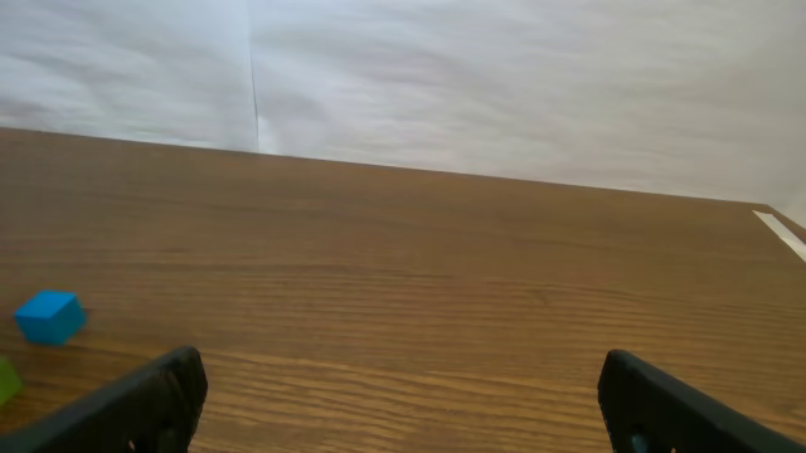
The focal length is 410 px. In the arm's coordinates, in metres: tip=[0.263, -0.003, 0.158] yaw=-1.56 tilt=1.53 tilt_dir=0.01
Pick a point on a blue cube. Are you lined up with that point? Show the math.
Blue cube: at (52, 318)
Going straight down, the gripper lands: below the picture
Gap right in the picture ≈ -0.240 m
Gap up in the picture ≈ 0.144 m
Picture right, in the arm's axes = (cos(yaw), sin(yaw)) = (cos(-1.56), sin(-1.56)) = (0.011, -1.000)
Picture up, in the arm's axes = (-sin(yaw), cos(yaw)) = (1.000, 0.011)
Move = gap right × picture right + gap up × picture up = -0.240 × (0.011, -1.000) + 0.144 × (1.000, 0.011) = (0.141, 0.242) m
Target = tip + move = (0.263, -0.003) + (0.141, 0.242) = (0.404, 0.239) m
Distance to move = √(0.141² + 0.242²) = 0.280 m
Lined up (within 0.02 m)? 0.280 ≥ 0.02, so no
